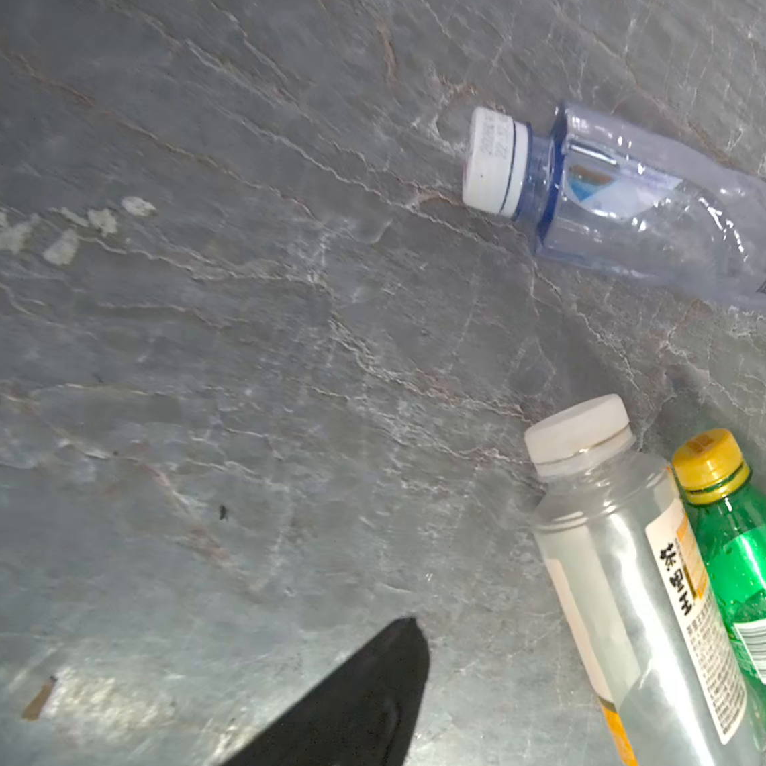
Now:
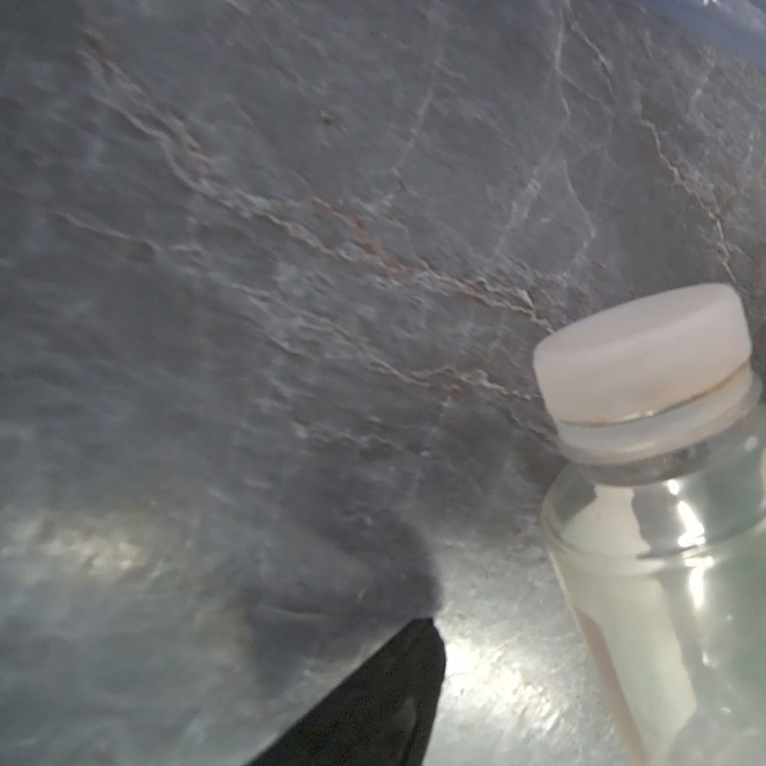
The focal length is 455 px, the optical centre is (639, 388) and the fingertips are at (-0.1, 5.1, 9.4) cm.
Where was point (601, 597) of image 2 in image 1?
[558, 540]
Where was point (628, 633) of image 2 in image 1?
[574, 561]
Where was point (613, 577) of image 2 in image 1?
[564, 528]
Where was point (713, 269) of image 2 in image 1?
[624, 384]
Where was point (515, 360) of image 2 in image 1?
[513, 442]
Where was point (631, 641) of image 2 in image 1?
[576, 565]
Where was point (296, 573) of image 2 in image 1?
[397, 564]
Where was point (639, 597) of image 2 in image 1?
[577, 535]
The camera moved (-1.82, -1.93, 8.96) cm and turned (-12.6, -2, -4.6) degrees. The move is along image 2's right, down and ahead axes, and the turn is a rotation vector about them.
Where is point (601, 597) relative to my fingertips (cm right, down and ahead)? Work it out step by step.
Same point in image 1: (558, 540)
Lens distortion: small
Without the rotation = (558, 540) rotated by (12.6, 2, 4.6) degrees = (570, 428)
Parallax in y = 428 − 597 = -169 px
Pixels from centre = 428 − 388 = 40 px
Depth = (focal length × move down − pixels from centre × move ahead) / parallax = (455 × (-1.93) − 40 × 8.96) / (-169) = (-878.15 − 358.4) / (-169) = -1236.55 / (-169) = 7.3 cm
Right of the camera ≈ -0.6 cm
Down from the camera ≈ 3.2 cm
From the fingertips = (right, down, depth) − fingertips = (-0.6, 3.2, 7.3) − (-0.1, 5.1, 9.4) = (-0.5, -1.9, -2.1) cm
If I closed now, would that point be between the fingertips? no
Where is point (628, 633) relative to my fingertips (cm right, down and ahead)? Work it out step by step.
Same point in image 1: (574, 561)
Lens distortion: small
Without the rotation = (574, 561) rotated by (12.6, 2, 4.6) degrees = (584, 449)
Parallax in y = 449 − 633 = -184 px
Pixels from centre = 449 − 388 = 61 px
Depth = (focal length × move down − pixels from centre × move ahead) / parallax = (455 × (-1.93) − 61 × 8.96) / (-184) = (-878.15 − 546.56) / (-184) = -1424.71 / (-184) = 7.7 cm
Right of the camera ≈ -0.2 cm
Down from the camera ≈ 3.9 cm
From the fingertips = (right, down, depth) − fingertips = (-0.2, 3.9, 7.7) − (-0.1, 5.1, 9.4) = (-0.1, -1.2, -1.7) cm
If I closed now, would that point be between the fingertips? no
